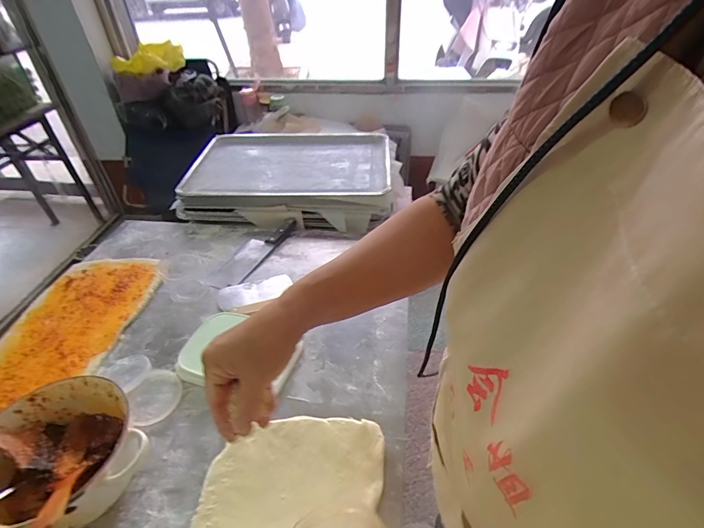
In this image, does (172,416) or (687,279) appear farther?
(172,416)

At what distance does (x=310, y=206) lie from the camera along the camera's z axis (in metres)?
1.035

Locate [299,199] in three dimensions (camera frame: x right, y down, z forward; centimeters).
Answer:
(-14.2, -17.3, 103.9)

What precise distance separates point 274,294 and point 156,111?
5.782 ft

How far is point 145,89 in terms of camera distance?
83.01 inches

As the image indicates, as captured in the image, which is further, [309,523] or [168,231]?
[168,231]

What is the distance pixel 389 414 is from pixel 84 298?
0.688m

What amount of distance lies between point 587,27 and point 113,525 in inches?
28.11

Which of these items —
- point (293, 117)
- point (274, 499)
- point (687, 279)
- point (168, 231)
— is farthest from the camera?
point (293, 117)

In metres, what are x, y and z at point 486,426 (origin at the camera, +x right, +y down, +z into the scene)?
(0.076, 0.091, 0.217)

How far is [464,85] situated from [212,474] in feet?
7.486

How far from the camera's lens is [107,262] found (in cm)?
93.5

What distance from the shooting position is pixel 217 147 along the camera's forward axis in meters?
1.293

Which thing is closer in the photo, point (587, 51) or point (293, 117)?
point (587, 51)

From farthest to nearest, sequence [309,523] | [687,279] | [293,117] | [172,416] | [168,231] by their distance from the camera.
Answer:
1. [293,117]
2. [168,231]
3. [172,416]
4. [309,523]
5. [687,279]

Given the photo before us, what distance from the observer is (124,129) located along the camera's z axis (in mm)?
2167

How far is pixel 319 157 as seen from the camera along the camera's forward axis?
121.7cm

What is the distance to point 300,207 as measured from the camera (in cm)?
103.4

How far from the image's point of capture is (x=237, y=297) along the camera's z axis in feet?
2.704

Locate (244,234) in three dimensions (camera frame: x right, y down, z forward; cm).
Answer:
(-28.0, -7.6, 100.6)

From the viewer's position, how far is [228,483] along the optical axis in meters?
0.539

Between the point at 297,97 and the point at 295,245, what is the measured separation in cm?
145.6

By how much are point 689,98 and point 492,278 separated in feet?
0.404
